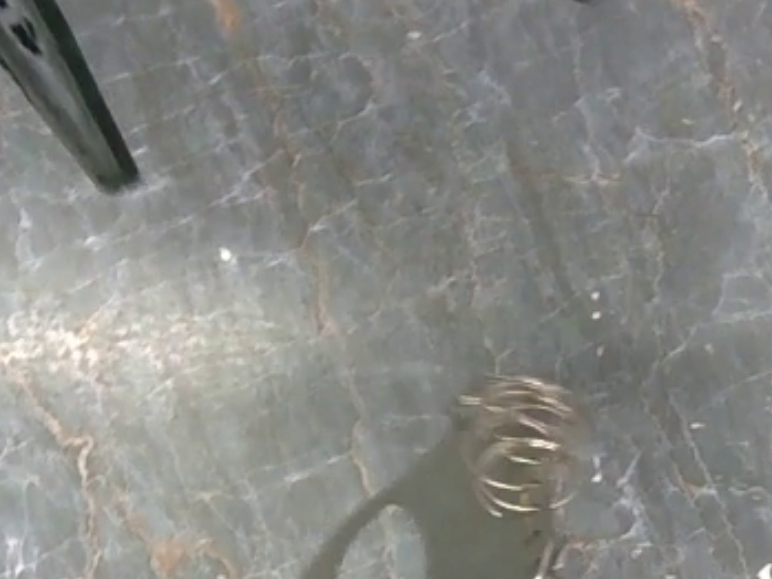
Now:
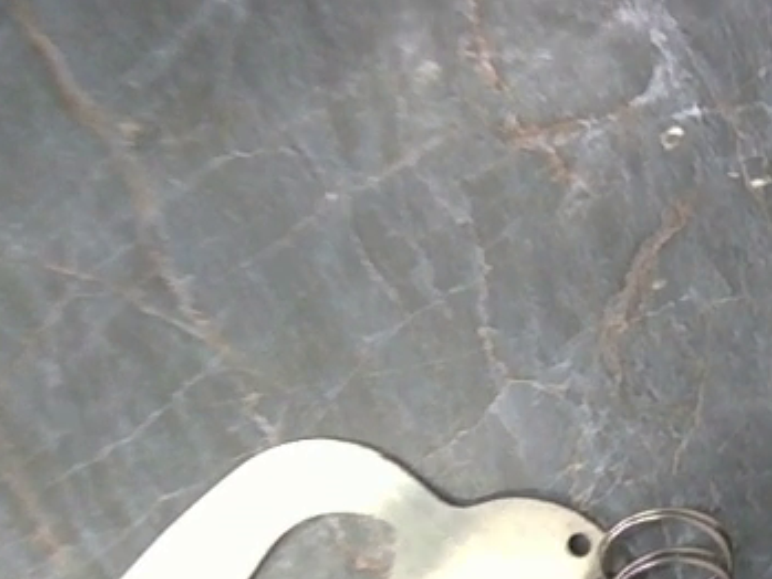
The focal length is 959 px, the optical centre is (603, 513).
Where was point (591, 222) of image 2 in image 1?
out of view
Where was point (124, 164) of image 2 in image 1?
[385, 524]
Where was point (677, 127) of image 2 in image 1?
[639, 549]
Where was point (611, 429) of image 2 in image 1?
out of view
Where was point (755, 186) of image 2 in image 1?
out of view
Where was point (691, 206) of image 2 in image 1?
out of view
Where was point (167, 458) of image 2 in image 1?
out of view
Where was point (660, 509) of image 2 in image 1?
out of view
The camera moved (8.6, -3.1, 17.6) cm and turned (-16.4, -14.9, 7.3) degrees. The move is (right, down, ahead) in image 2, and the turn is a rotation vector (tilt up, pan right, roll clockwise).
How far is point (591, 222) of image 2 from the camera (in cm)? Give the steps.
Match in image 1: out of view, so can't triangulate
Depth by eye ≈ 15.8 cm
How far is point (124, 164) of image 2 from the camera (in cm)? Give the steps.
Match in image 1: (385, 524)
Lens distortion: small
Corrected for the turn = (385, 524) rotated by (16.4, 14.9, -7.3) degrees = (621, 257)
Disparity in x = 621 − 124 = 497 px
Pixels from centre = 621 − 603 = 18 px
Depth = (focal length × move right − pixels from centre × move ahead) ÷ disparity = (959 × 8.6 − 18 × 17.6) ÷ 497 = (8247.4 − 316.8) ÷ 497 = 7930.6 ÷ 497 = 16.0 cm
